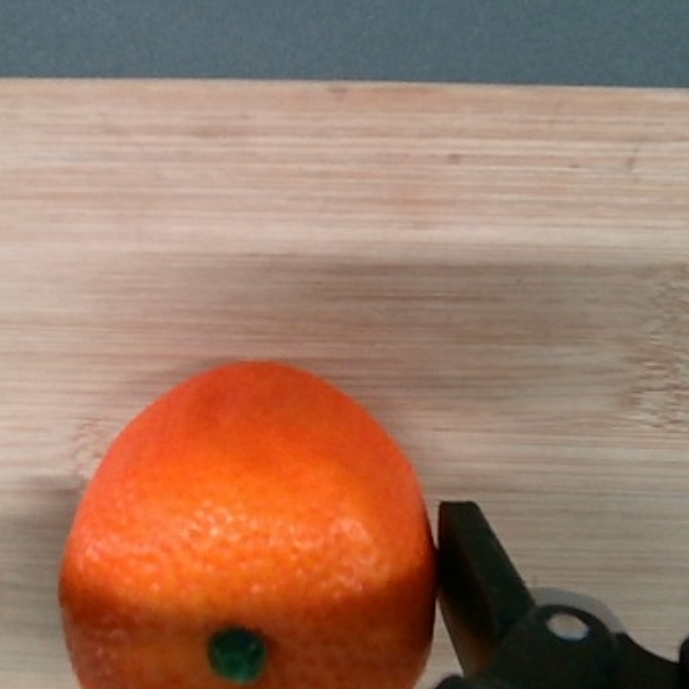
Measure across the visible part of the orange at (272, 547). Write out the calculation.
Real size ≈ 6.3 cm
Edges: (66, 547), (432, 547)
Size in the image = 432 - 66 = 366 px
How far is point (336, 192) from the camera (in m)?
0.157
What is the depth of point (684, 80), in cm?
16.2
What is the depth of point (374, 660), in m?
0.123
